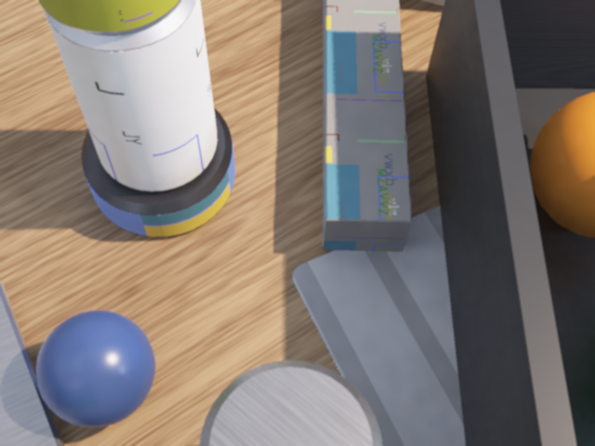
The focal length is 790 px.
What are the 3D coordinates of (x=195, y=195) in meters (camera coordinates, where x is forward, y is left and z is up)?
(0.427, 0.055, 0.015)

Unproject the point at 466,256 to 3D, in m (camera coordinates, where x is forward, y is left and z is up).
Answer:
(0.399, -0.086, -0.017)

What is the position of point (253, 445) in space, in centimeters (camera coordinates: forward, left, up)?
(27.8, 1.6, -7.9)

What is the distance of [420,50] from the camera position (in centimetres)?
52.2

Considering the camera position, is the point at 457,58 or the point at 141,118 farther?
the point at 457,58

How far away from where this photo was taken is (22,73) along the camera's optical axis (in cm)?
50.6

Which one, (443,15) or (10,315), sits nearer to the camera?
(10,315)

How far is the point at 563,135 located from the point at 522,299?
5.26 inches

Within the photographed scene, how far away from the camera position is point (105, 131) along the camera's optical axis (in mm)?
379

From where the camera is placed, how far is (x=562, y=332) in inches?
16.80

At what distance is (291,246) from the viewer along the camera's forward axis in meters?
0.451

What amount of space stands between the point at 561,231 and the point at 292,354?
0.566 feet

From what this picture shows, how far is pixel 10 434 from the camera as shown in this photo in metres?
0.387

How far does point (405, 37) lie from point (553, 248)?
175 mm

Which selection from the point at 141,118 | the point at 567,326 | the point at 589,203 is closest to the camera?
the point at 141,118

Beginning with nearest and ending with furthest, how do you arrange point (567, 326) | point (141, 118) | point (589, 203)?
point (141, 118) → point (589, 203) → point (567, 326)

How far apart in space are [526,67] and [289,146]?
15.4 centimetres

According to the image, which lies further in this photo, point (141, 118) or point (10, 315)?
point (10, 315)

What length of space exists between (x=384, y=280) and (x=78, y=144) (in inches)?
8.02

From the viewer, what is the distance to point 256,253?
1.474ft

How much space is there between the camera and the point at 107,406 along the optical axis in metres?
0.364

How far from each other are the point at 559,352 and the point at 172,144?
204 mm

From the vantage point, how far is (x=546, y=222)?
18.05 inches
